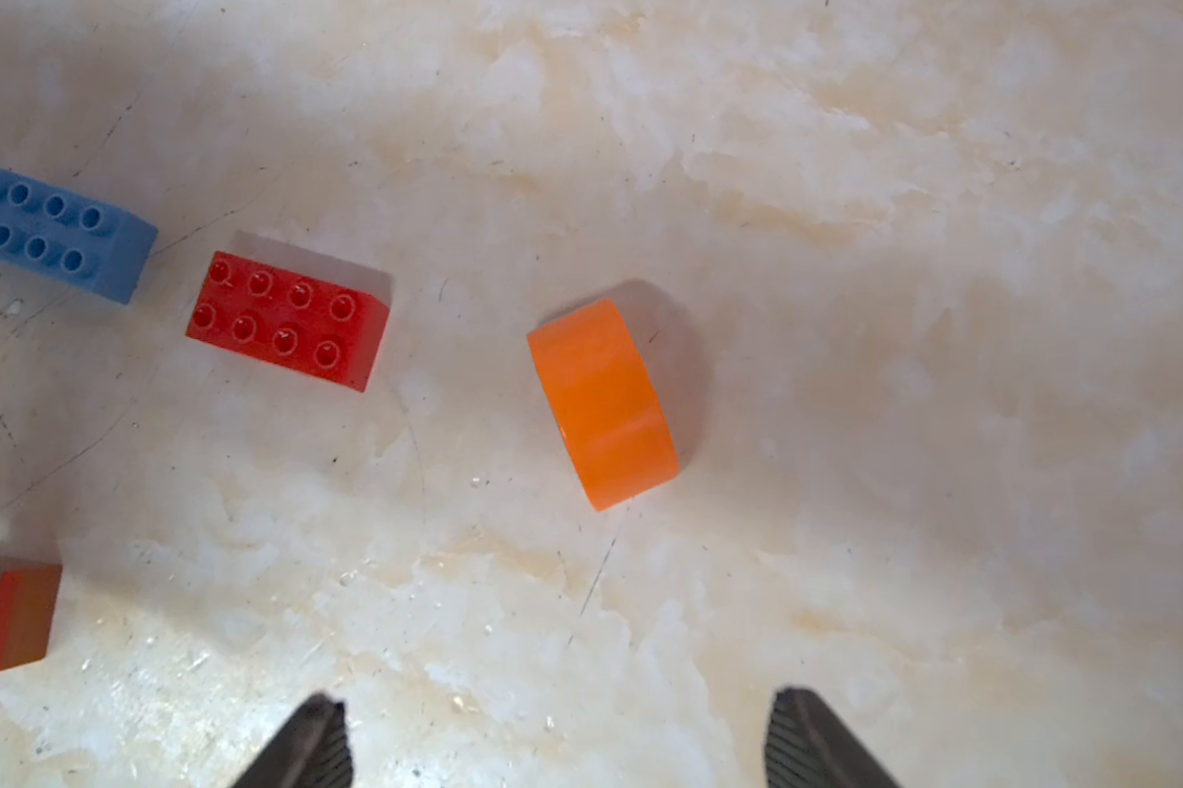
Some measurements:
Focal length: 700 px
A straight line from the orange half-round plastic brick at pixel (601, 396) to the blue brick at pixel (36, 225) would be 23cm long.
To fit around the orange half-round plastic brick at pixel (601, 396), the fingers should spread 3cm.
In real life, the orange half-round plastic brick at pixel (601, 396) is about 6cm long.
